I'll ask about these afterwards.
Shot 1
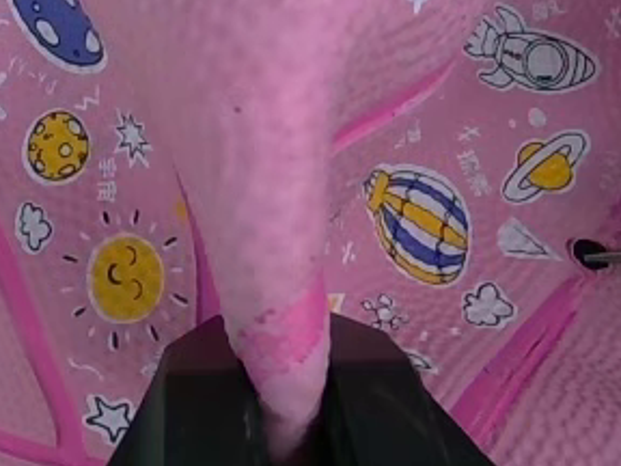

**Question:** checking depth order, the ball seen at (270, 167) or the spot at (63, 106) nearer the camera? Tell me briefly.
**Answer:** The ball seen at (270, 167), I think.

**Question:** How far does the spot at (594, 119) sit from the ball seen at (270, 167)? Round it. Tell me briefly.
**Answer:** ~11 cm

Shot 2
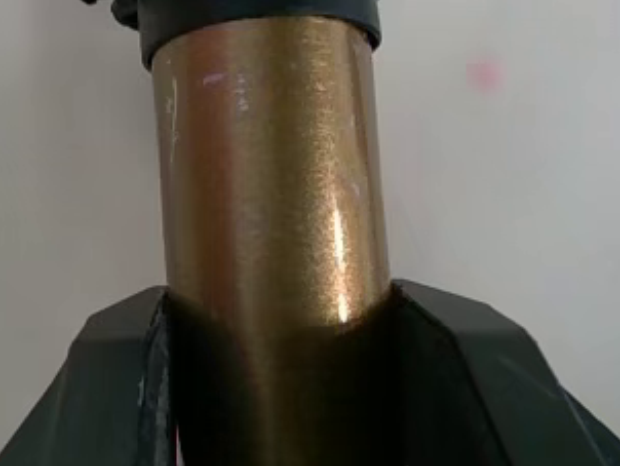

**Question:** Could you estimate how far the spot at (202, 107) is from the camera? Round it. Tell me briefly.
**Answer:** Roughly 9 cm from the viewpoint.

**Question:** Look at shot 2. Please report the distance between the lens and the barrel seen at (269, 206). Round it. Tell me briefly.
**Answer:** About 9 cm.

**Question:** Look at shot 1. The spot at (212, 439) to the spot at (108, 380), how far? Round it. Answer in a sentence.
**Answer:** It's about 6 cm.

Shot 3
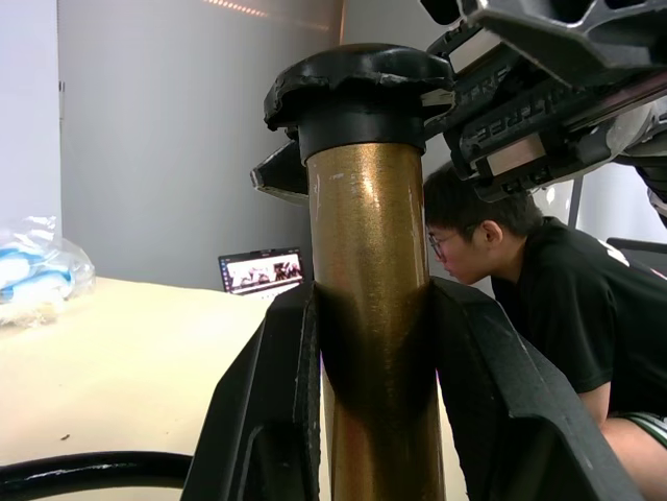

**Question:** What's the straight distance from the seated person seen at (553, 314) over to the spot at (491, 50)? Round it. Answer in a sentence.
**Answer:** The distance is about 70 cm.

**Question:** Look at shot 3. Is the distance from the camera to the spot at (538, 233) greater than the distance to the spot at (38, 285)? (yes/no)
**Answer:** yes

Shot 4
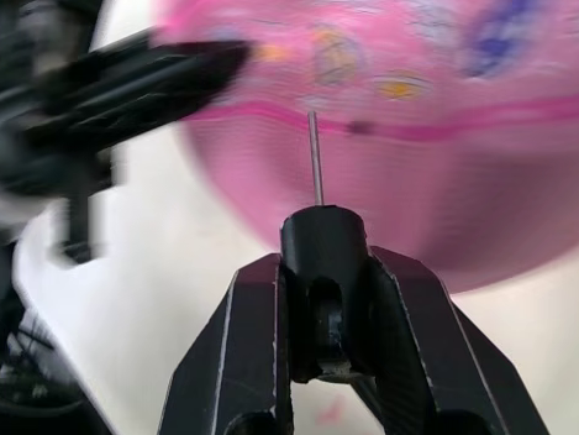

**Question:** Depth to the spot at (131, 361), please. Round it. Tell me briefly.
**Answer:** Roughly 38 cm from the viewpoint.

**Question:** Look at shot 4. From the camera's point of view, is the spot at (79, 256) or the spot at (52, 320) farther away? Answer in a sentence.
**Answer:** The farther one is the spot at (52, 320).

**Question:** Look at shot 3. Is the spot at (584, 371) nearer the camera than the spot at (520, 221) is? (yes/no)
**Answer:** yes

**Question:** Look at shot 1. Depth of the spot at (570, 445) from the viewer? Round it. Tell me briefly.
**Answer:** About 11 cm from the camera.

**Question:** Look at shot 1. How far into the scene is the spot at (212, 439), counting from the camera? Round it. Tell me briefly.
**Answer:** Close to 7 cm.

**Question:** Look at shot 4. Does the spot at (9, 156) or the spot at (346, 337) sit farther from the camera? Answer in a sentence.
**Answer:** The spot at (9, 156) is further away.

